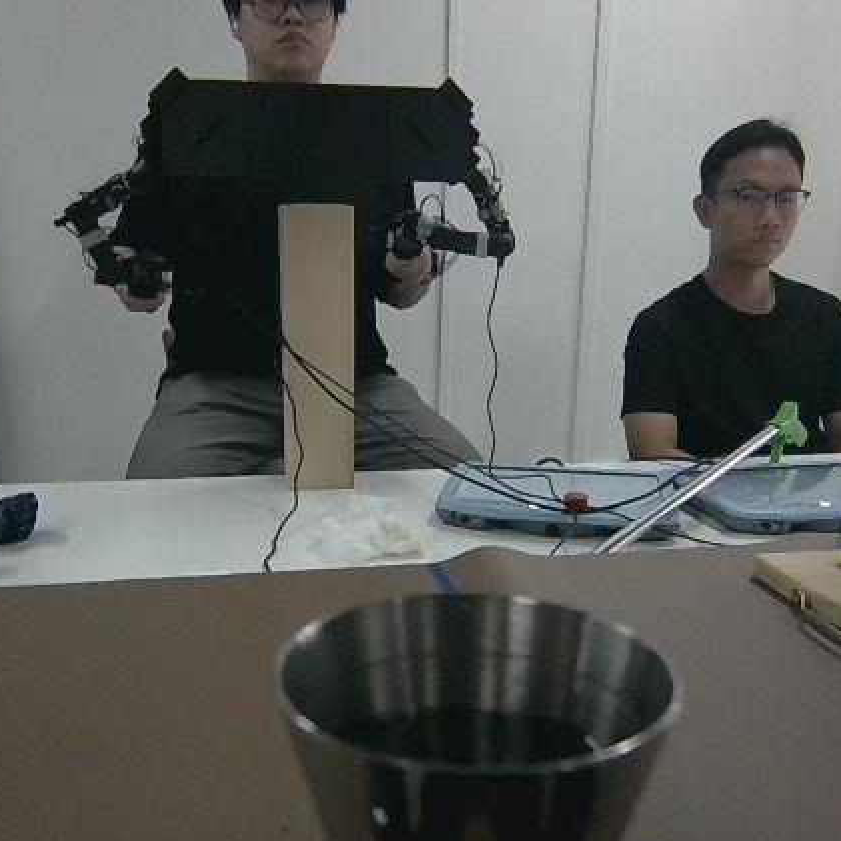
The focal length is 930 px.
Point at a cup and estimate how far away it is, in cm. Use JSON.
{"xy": [480, 734], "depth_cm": 14.5}
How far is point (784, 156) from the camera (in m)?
1.674
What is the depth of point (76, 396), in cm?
243.9
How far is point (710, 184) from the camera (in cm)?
176.3
